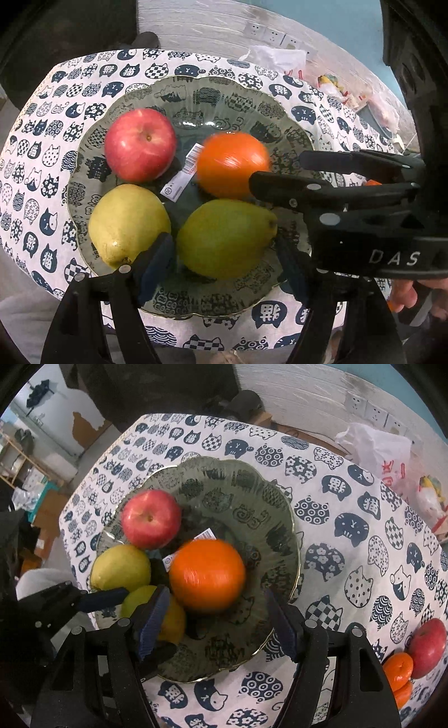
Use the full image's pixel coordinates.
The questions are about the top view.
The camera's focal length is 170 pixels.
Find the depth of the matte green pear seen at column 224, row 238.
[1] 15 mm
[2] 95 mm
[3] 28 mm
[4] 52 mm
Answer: [2] 95 mm
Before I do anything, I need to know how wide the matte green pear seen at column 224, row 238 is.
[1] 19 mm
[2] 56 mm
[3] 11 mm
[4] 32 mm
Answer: [2] 56 mm
